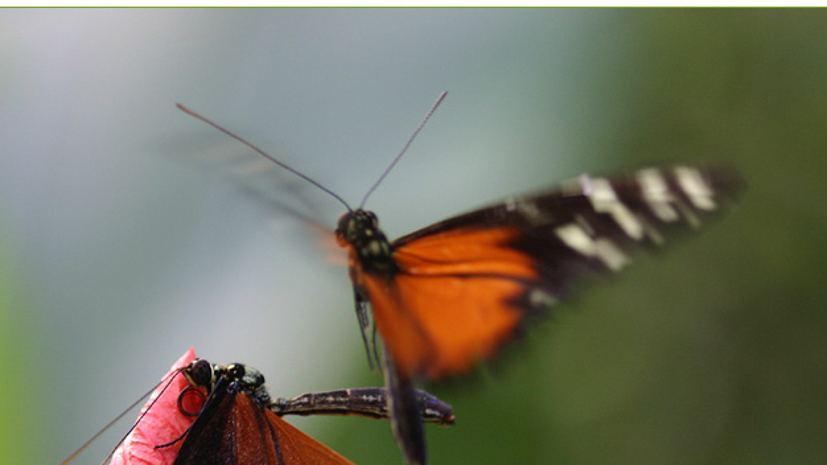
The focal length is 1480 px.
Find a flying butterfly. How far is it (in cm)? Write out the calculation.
Pixel: (500, 267)
Endpoints: (361, 326), (733, 172)
Apparent size = √((733 − 361)² + (326 − 172)²) = 403 px
Real size ≈ 4.9 cm
Depth = focal length × real size / apparent size = 1480 × 4.9 / 403 = 18.0 cm
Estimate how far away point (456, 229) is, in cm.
18.1
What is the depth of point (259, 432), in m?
0.17
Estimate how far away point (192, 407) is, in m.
0.17
